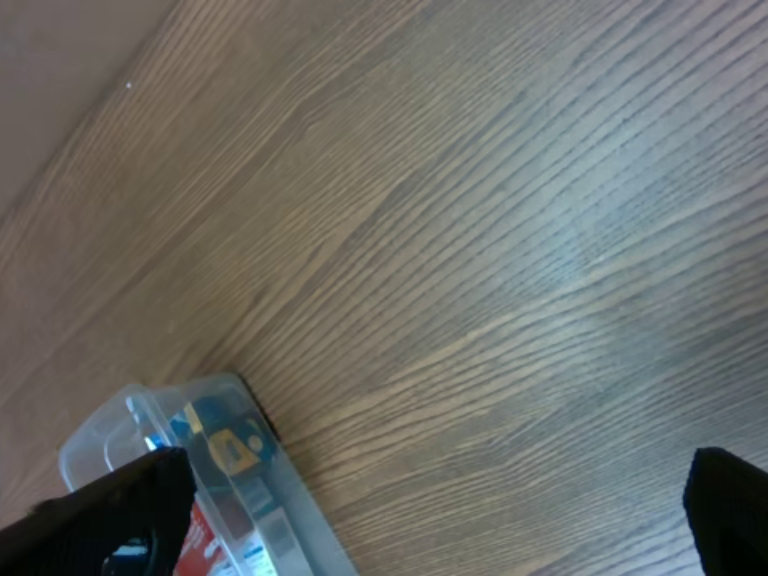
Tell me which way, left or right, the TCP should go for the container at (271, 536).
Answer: left
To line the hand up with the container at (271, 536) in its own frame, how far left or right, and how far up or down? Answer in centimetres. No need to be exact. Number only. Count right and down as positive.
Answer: (-13, 27)
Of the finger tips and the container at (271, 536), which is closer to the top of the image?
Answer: the finger tips
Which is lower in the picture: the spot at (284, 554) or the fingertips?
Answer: the spot at (284, 554)
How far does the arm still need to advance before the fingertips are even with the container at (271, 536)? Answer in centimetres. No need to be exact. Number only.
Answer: 21
